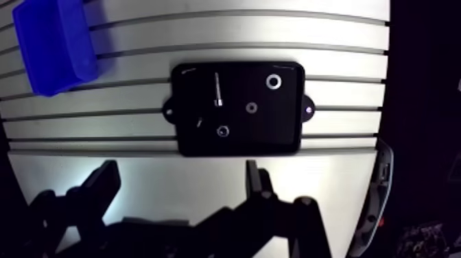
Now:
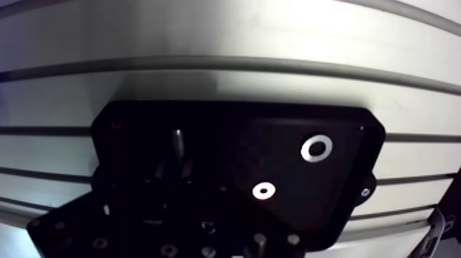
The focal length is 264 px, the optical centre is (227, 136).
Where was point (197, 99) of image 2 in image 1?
[217, 61]
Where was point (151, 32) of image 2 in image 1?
[197, 33]
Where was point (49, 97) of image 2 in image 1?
[145, 64]
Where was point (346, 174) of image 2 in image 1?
[294, 98]
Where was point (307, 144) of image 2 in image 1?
[268, 79]
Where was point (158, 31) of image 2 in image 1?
[200, 33]
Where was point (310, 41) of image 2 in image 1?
[261, 33]
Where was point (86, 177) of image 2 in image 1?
[157, 110]
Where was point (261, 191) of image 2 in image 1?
[250, 107]
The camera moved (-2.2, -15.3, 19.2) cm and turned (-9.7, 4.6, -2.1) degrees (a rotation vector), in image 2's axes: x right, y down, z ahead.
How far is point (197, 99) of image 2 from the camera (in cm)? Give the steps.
In image 1: (217, 61)
Lens distortion: small
With the camera's turn undone = (217, 61) rotated by (9.7, -4.6, 2.1) degrees = (198, 8)
Disparity in y = 8 - 99 = -91 px
Pixels from centre = 8 - 136 = -128 px
Depth = (focal length · move down - pixels from centre · move ahead) / disparity = (264 · (-15.3) - (-128) · 19.2) / (-91) = (-4039.2 - (-2457.6)) / (-91) = -1581.6 / (-91) = 17.4 cm
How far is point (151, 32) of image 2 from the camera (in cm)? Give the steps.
In image 1: (197, 33)
Lens distortion: too large to triangulate
Depth by eye ≈ 14.0 cm
